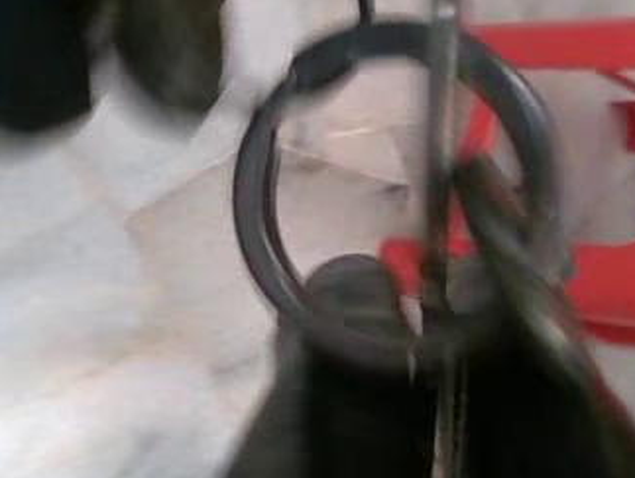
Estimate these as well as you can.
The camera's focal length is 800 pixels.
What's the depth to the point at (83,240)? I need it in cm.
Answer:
82.3 cm.
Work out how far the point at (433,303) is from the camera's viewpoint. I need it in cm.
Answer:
6.9 cm.
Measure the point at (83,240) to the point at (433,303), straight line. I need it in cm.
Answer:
79.3 cm.
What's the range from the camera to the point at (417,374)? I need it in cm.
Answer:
7.0 cm.
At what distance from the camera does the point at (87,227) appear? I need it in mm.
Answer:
824 mm.
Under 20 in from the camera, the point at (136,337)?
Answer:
No.
